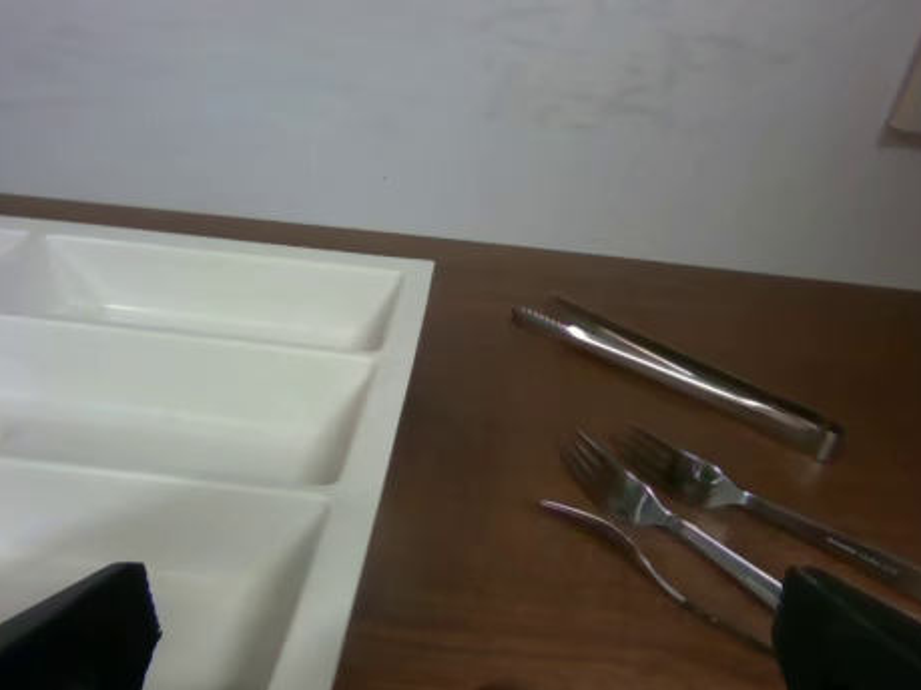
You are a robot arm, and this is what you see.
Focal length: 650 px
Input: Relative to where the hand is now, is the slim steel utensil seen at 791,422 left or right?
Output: Right.
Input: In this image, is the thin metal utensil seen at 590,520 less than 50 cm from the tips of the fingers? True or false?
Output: True.
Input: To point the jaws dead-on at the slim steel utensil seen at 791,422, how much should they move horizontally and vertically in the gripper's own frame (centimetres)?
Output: Right by 20.0 cm, down by 12.6 cm.
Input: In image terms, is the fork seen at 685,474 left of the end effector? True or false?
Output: False.
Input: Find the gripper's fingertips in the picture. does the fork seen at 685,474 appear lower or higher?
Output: Higher.
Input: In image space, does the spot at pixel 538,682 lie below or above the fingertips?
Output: Below.
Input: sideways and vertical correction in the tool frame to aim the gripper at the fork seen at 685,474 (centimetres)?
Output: Right by 12.0 cm, down by 12.9 cm.
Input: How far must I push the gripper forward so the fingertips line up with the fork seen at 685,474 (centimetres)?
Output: Approximately 21.9 cm.
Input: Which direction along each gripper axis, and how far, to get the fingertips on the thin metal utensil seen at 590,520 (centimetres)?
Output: Right by 6.5 cm, down by 13.6 cm, forward by 18.9 cm.
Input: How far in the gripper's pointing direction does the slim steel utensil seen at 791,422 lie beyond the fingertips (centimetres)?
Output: Approximately 27.0 cm.
